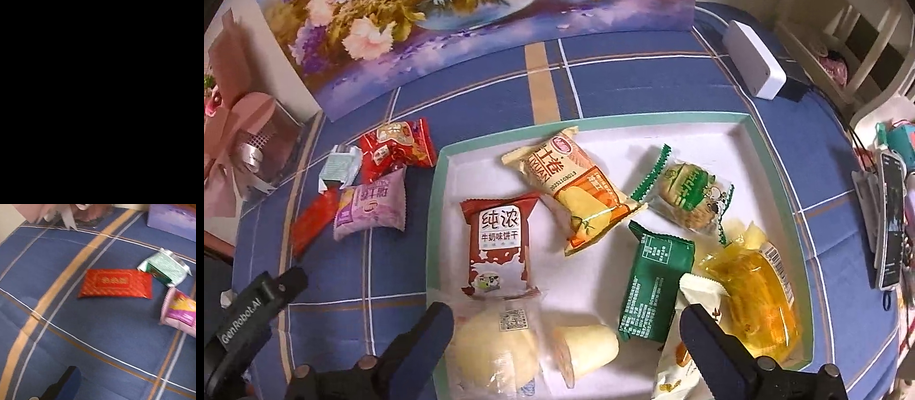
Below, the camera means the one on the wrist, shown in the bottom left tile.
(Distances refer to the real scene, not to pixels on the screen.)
The Euclidean distance from the point at x=125, y=277 to the point at x=97, y=365 measures 0.146 metres.
From the lens, the point at x=84, y=211 is about 0.349 metres away.
The photo places the point at x=97, y=365 at a depth of 0.204 metres.
Of the point at x=15, y=370 and the point at x=58, y=256, the more distant from the viewpoint is the point at x=58, y=256.
From the lens, the point at x=134, y=262 is about 0.285 metres away.
